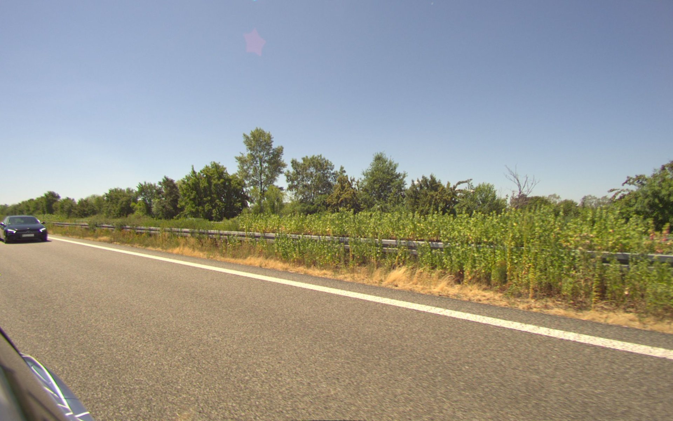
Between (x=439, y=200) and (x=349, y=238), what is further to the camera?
(x=439, y=200)

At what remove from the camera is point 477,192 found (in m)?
30.4

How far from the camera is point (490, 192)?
29.8m

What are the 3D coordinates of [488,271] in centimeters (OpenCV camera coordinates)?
(293, 112, 654)

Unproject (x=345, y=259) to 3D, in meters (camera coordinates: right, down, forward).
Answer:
(0.38, 1.34, 9.60)

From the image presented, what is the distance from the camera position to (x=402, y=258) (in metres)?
8.52

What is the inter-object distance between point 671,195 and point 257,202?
41.8 meters

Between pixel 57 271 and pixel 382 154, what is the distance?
3287 cm

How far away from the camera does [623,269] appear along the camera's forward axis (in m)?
5.25

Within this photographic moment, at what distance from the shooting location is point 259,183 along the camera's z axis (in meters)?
58.5

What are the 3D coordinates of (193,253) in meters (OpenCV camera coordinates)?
(-5.02, 1.57, 12.72)

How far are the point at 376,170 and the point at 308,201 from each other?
1084 cm

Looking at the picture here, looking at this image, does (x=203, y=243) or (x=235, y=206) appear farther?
(x=235, y=206)

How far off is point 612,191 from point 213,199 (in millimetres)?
50356

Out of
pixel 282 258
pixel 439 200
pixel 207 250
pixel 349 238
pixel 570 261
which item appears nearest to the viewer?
pixel 570 261

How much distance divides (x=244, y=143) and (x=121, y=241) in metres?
41.1

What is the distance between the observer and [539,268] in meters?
6.11

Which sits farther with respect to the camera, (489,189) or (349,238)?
(489,189)

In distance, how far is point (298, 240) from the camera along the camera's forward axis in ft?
32.7

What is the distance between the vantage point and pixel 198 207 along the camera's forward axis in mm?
60322

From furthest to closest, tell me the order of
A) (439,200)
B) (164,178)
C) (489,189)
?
1. (164,178)
2. (439,200)
3. (489,189)

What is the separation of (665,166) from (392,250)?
2586 cm

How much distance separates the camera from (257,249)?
11.5 m
